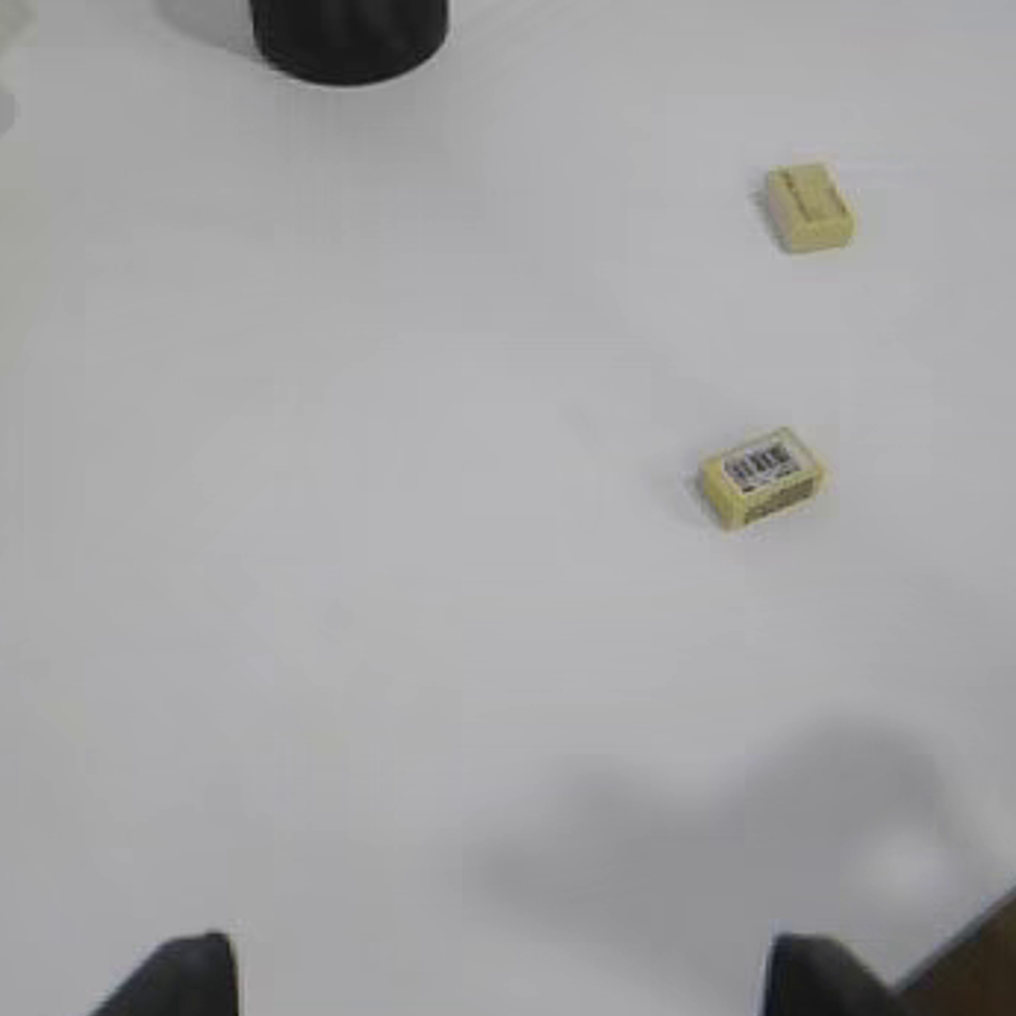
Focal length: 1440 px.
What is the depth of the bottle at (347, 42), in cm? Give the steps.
Physical span ≈ 6.8 cm
Edges: (260, 42), (440, 42)
Apparent span = 440 - 260 = 180 px
Depth = focal length · physical span / apparent span = 1440 · 6.8 / 180 = 54.4 cm
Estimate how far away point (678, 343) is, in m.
0.475
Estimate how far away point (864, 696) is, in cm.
39.9
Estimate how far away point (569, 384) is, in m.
0.465
